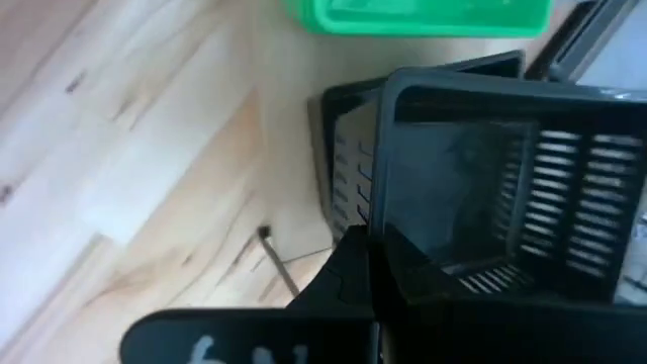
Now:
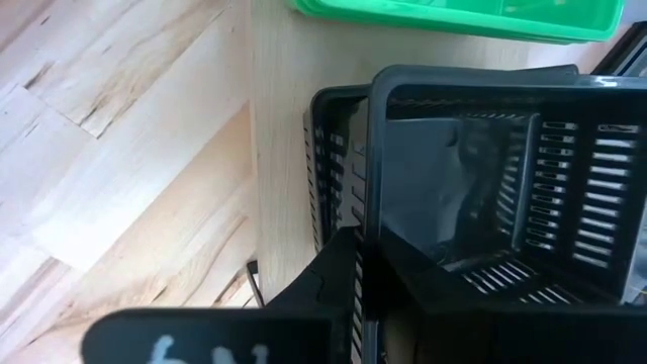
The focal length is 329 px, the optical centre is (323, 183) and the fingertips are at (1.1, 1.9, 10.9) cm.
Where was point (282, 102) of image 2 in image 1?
[289, 99]
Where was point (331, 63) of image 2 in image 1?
[326, 65]
